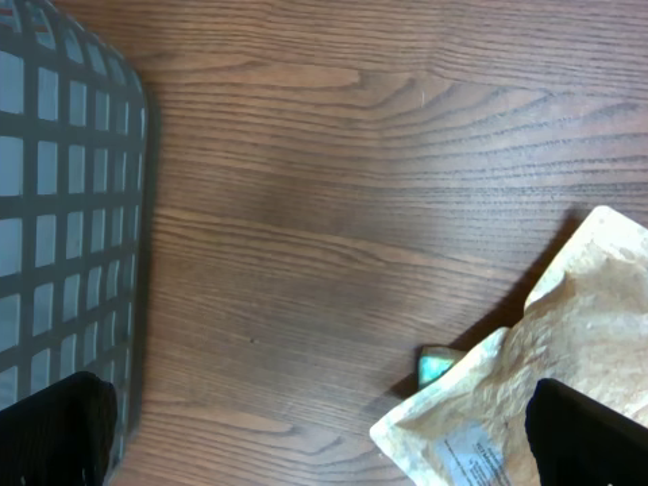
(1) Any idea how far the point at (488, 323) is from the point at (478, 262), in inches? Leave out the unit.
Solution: 2
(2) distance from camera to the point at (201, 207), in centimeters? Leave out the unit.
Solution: 35
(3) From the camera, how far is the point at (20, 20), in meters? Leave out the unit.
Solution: 0.19
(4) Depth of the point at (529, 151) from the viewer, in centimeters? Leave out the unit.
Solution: 31
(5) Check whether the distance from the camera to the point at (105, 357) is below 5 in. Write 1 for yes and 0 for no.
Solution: 0
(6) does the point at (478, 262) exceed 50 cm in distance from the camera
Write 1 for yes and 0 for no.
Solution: 0
